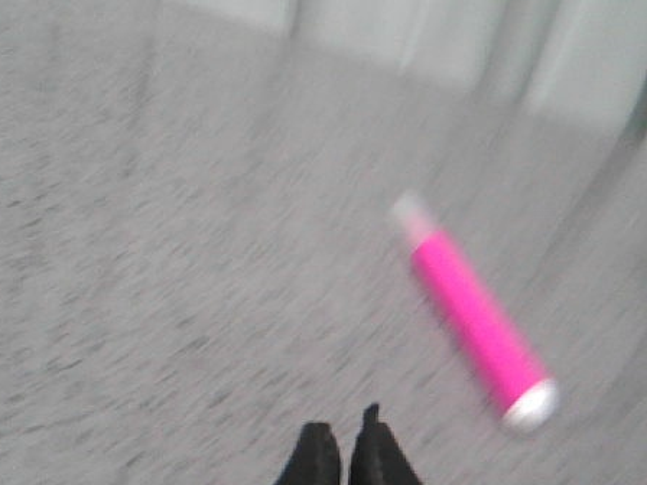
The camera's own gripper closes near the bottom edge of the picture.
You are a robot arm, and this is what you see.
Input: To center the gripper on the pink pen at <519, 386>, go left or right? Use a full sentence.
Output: To line up with the pink pen at <519, 386>, the gripper must shift right.
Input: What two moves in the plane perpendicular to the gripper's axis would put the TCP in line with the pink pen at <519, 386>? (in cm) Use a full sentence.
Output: Aligning the claw with the pink pen at <519, 386> in the gripper's own frame takes 5.8 centimeters right and 4.7 centimeters down.
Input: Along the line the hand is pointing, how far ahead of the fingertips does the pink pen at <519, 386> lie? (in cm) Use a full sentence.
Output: The forward offset of the pink pen at <519, 386> from the gripper's fingertips along the tool axis is 11.0 centimeters.
